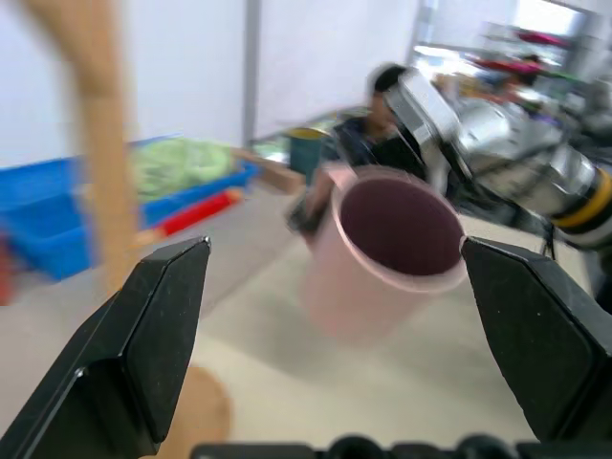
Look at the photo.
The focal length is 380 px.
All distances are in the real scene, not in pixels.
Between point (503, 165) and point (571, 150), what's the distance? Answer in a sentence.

The estimated distance from point (571, 150) to point (503, 165) is 0.067 m.

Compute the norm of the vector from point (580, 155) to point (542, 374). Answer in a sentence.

The distance of point (580, 155) from point (542, 374) is about 0.334 m.

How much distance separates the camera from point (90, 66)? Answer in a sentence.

The camera sees point (90, 66) at a depth of 0.149 m.

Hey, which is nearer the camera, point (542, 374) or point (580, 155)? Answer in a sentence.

When point (542, 374) and point (580, 155) are compared by distance to the camera, the closer is point (542, 374).

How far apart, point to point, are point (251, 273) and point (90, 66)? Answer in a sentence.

The Euclidean distance from point (251, 273) to point (90, 66) measures 0.353 m.

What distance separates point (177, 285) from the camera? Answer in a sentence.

From the look of it, point (177, 285) is 0.079 m from the camera.

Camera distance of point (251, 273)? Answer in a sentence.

Relative to the camera, point (251, 273) sits at a depth of 0.481 m.

